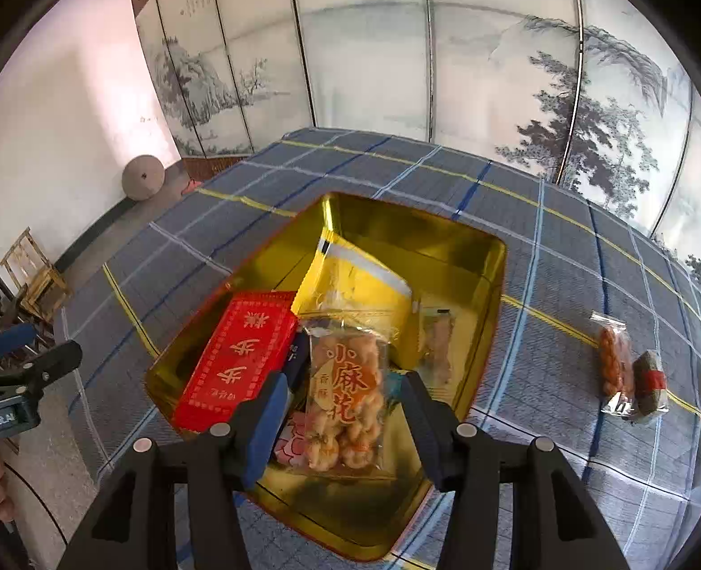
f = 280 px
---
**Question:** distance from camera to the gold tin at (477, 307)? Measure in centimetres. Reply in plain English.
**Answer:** It's 22 centimeters away.

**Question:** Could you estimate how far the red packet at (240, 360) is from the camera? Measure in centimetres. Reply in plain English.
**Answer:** 14 centimeters or so.

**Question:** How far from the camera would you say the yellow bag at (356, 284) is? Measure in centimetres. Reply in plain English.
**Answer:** Roughly 18 centimeters from the viewpoint.

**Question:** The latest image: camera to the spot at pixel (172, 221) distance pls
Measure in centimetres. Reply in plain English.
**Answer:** Roughly 36 centimeters from the viewpoint.

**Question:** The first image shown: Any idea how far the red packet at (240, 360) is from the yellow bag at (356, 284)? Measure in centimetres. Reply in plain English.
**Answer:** The distance is about 9 centimeters.

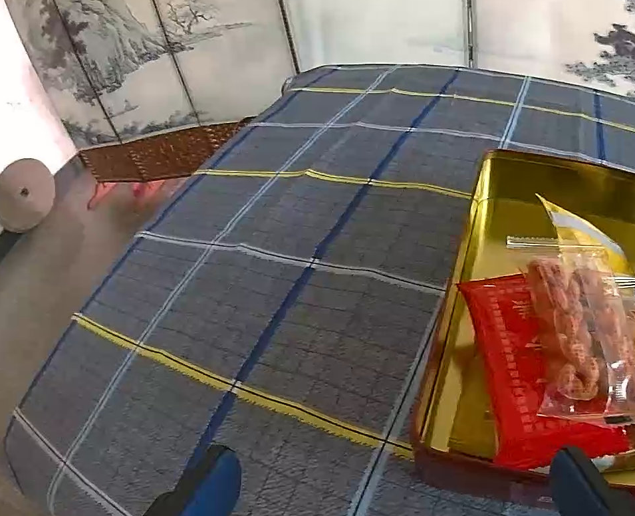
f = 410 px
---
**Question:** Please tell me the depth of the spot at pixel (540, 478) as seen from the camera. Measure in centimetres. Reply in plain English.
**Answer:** Its depth is about 12 centimeters.

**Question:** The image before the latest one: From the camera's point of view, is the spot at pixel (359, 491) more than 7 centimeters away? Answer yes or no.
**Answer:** Yes

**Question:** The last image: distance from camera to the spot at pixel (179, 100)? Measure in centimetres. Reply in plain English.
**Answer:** Maybe 144 centimeters.

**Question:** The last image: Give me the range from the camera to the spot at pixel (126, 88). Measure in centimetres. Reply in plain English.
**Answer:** It's roughly 147 centimeters from the lens.

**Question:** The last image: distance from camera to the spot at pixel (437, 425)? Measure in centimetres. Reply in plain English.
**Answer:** I'd say 19 centimeters.

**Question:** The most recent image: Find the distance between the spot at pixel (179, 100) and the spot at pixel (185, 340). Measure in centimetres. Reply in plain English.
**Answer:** ~140 centimeters

